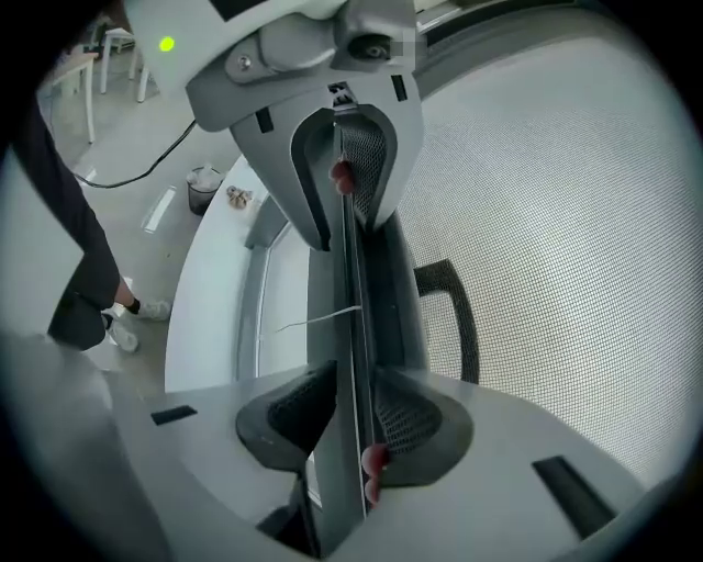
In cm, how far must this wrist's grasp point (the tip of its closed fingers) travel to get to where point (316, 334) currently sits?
5.0

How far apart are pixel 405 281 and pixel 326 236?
0.07 metres

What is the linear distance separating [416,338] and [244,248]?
0.85m

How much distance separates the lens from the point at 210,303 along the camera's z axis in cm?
56.2

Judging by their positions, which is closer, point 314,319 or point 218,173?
point 314,319

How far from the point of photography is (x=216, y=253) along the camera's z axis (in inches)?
24.61

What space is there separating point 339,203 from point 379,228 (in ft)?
0.22

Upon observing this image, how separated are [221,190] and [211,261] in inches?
17.01

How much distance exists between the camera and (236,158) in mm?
815

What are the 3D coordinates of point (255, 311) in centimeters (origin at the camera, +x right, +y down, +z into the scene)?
(-42.3, 12.4, 63.4)

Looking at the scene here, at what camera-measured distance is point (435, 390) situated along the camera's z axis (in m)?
0.06

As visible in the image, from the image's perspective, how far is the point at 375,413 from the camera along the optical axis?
95 millimetres

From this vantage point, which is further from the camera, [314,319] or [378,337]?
[314,319]

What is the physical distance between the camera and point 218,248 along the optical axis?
63.2 centimetres

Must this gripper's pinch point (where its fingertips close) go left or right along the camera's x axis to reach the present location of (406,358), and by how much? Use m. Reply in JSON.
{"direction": "right", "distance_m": 0.040}

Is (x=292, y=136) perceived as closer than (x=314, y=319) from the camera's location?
Yes

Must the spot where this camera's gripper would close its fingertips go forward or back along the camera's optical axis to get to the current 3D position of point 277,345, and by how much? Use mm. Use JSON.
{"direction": "forward", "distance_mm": 408}

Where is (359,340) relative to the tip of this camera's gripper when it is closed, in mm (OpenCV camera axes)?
(10, -12, 6)

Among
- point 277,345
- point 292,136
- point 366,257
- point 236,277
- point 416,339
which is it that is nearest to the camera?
point 292,136

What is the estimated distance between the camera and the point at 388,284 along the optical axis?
0.12 m

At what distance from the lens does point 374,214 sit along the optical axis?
114mm

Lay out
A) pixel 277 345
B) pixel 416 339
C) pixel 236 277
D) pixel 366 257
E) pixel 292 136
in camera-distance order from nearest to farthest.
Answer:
pixel 292 136, pixel 416 339, pixel 366 257, pixel 277 345, pixel 236 277

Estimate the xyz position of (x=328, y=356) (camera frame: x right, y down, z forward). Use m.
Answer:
(-0.022, 0.062, 0.130)

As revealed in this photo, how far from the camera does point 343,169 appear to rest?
12.3 cm

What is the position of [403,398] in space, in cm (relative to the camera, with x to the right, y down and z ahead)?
(2.3, 5.6, 6.7)

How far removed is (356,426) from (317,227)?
0.477 ft

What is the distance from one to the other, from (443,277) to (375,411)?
11.7 cm
